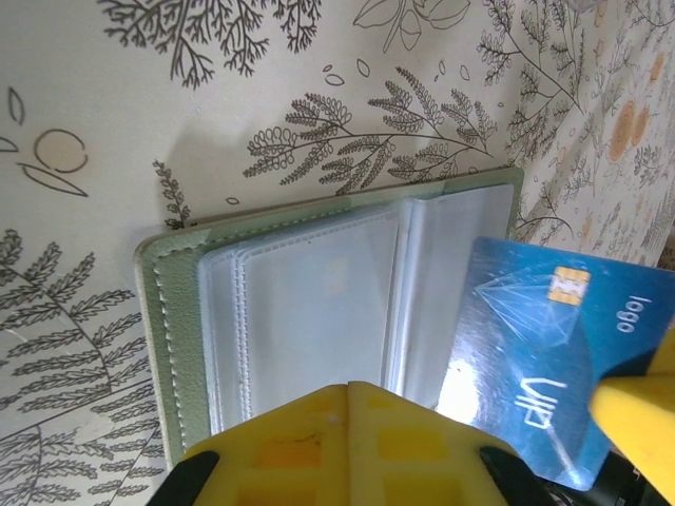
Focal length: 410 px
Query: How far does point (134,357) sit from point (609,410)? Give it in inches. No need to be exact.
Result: ~5 in
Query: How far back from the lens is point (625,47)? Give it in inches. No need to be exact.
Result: Close to 9 in.
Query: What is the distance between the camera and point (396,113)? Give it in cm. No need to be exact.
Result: 12 cm or so.
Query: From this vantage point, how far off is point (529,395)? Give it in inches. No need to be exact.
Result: It's 5 in away.
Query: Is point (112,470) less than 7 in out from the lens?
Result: Yes
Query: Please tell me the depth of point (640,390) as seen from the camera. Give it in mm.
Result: 112 mm or so.
